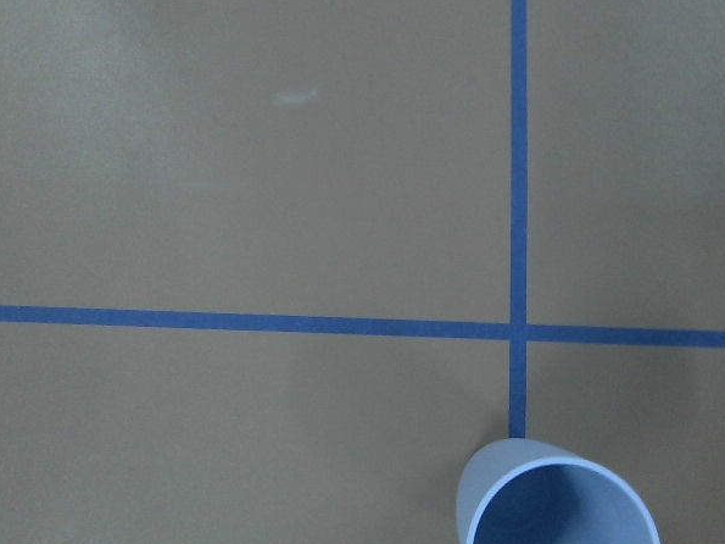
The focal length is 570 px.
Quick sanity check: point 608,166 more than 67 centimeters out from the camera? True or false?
false

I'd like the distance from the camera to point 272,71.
36.5 centimeters

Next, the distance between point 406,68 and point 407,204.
8.8 centimeters

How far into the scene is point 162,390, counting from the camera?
34.8 centimeters

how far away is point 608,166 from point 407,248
13.5 centimeters

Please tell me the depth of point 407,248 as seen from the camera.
35.1 centimeters

